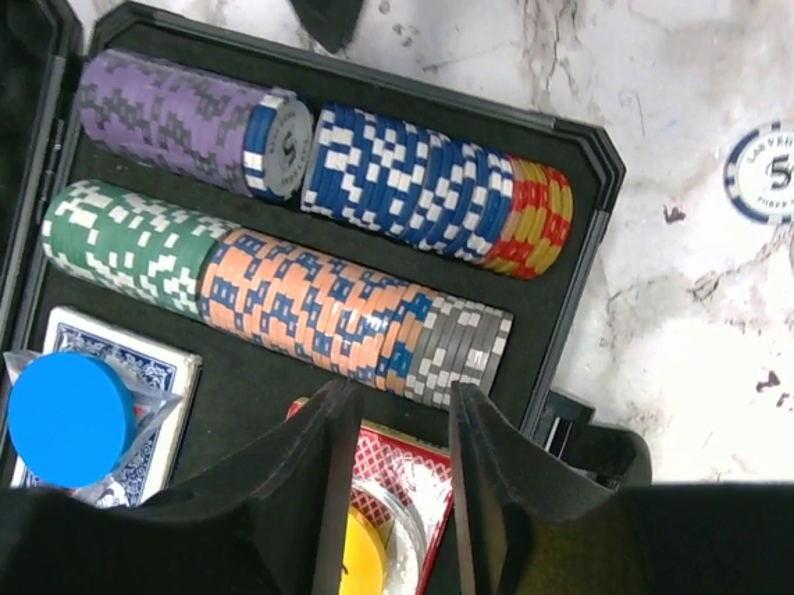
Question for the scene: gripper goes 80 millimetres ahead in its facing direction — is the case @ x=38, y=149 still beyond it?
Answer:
yes
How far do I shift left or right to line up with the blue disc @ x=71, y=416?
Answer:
left: 121 millimetres
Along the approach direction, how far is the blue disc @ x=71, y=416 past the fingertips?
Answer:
around 19 millimetres
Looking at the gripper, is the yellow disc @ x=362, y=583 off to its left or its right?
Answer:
left
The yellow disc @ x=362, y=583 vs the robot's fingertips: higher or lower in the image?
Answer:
lower
